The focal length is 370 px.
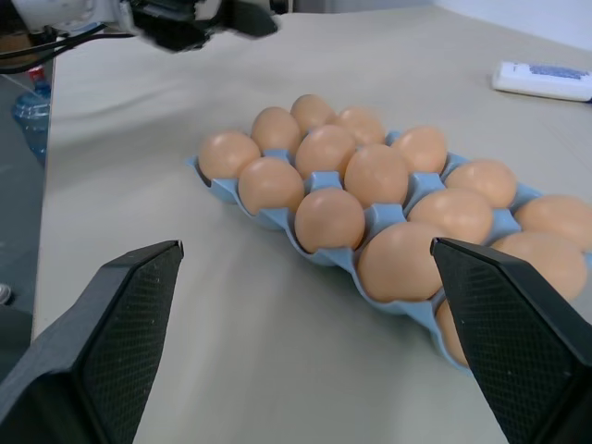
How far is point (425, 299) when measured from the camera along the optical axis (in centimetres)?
17.1

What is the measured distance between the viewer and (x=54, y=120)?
0.373 metres

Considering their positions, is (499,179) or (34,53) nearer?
(499,179)

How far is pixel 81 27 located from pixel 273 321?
27.3cm

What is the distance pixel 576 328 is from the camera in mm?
59

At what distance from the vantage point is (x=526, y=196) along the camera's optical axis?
226mm

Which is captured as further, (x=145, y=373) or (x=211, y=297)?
(x=211, y=297)

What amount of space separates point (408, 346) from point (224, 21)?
0.281 meters

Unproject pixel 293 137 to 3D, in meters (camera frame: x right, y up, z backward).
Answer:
(0.003, 0.064, -0.282)

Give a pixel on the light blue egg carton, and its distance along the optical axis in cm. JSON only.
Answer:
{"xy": [276, 220], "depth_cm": 20.8}

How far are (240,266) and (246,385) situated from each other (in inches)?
2.97

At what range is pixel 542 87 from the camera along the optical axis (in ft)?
1.424

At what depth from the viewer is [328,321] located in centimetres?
19.7

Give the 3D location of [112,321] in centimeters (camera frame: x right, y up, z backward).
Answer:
(-3.1, -1.8, -6.3)

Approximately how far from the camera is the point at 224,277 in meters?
0.221

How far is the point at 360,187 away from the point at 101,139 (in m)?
0.261

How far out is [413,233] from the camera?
0.180m

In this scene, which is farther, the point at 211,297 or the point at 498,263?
the point at 211,297
